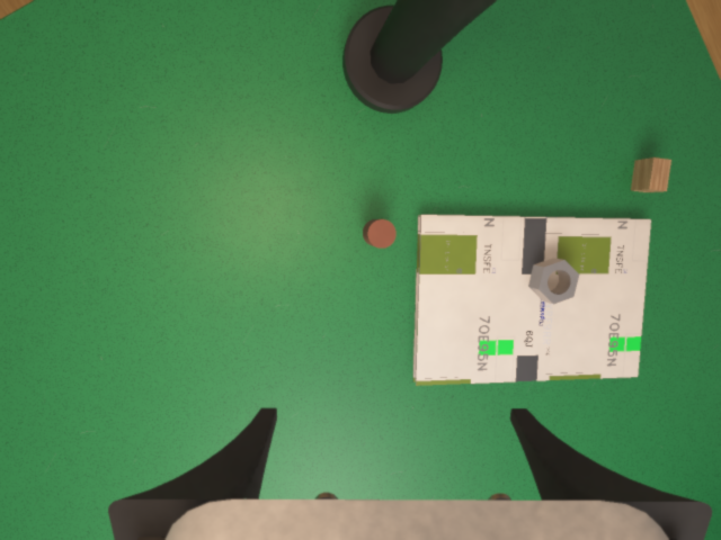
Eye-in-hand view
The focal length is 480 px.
Question: Camera distance of the block @ (650, 174)?
Answer: 478 mm

Question: Camera distance of the book @ (507, 318)?
Answer: 484 mm

Question: Camera distance of the nut @ (562, 285)?
Answer: 480 mm

Question: Camera distance of the cylinder @ (379, 233)?
Answer: 435 mm

Question: Camera distance of the point at (314, 332)?
Answer: 466 mm

Question: Camera distance of the point at (0, 251)?
Answer: 413 mm

Question: Report the depth value at the point at (460, 255).
Answer: 469 mm

